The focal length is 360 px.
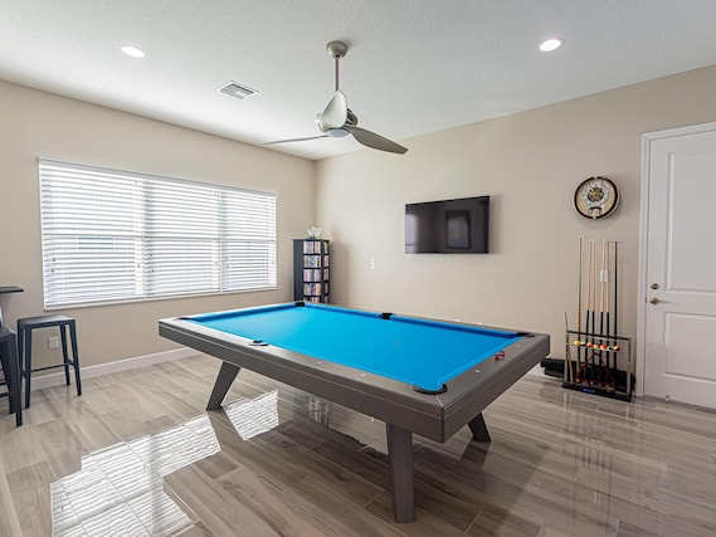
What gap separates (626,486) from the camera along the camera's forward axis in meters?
1.87

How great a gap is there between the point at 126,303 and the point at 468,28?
412 cm

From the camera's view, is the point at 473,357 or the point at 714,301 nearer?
the point at 473,357

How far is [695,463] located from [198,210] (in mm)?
5090

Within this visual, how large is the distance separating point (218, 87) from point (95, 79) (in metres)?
1.00

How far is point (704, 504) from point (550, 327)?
1929 mm

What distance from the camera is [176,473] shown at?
2098mm

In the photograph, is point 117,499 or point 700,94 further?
point 700,94

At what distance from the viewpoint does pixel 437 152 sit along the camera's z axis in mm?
4351

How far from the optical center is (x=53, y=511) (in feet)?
5.97

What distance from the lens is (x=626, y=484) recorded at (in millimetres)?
1885

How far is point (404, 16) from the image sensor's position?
2257mm

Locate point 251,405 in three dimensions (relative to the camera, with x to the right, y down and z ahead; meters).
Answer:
(-0.88, 1.14, 3.03)

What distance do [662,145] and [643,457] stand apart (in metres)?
2.47

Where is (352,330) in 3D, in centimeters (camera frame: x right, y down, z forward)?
(-3, 44, 259)

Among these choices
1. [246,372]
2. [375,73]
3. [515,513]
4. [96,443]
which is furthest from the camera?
[246,372]

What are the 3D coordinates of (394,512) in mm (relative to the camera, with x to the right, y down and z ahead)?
(178, 1169, 1723)

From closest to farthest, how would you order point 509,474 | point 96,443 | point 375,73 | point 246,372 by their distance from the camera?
point 509,474 < point 96,443 < point 375,73 < point 246,372

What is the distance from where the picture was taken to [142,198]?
4141mm

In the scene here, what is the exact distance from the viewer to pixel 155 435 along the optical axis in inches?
100

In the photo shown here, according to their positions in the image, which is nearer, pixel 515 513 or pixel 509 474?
pixel 515 513

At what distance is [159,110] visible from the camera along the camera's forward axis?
12.7ft

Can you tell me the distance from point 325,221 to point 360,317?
9.86 feet
